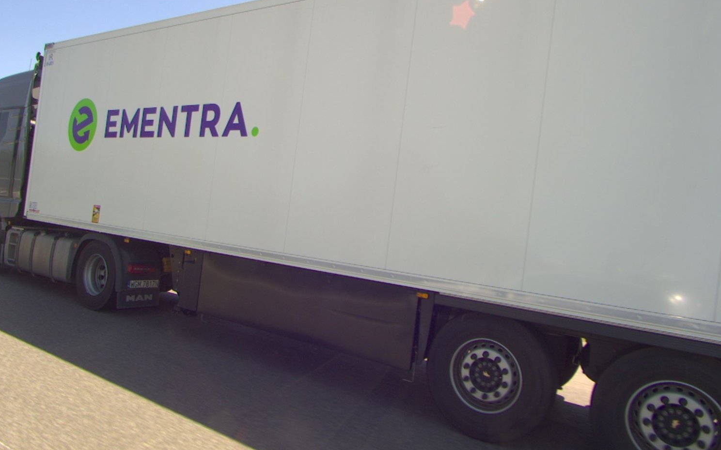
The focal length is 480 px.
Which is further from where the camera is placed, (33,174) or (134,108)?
(33,174)

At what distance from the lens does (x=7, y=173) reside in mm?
8331

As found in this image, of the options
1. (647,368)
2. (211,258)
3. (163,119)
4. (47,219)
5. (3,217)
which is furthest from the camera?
(3,217)

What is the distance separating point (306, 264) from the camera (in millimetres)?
4824

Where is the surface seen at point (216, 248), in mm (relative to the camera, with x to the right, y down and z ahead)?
(-1682, 266, 5484)

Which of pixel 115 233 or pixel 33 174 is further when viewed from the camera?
pixel 33 174

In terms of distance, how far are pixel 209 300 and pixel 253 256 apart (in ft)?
7.64

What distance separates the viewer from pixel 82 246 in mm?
7010

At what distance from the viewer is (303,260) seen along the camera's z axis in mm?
4835

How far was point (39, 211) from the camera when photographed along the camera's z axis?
7.64 meters

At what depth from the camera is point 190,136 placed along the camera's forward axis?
588 centimetres

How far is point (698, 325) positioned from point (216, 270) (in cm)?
532

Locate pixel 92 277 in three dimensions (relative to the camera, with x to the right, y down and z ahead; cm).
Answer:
(-388, 73, 673)

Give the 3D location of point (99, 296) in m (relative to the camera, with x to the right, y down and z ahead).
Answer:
(-4.19, 1.11, 7.46)

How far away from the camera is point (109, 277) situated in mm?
6652

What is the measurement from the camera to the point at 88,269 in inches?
269

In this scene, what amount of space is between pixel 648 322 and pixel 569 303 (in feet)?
1.66

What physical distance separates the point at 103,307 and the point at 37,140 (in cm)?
320

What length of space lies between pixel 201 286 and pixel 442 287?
365 centimetres

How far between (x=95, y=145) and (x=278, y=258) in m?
3.88

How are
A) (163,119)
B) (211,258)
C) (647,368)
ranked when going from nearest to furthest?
(647,368), (163,119), (211,258)

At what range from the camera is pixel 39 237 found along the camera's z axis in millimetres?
7687

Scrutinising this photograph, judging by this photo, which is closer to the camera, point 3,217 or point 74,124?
point 74,124
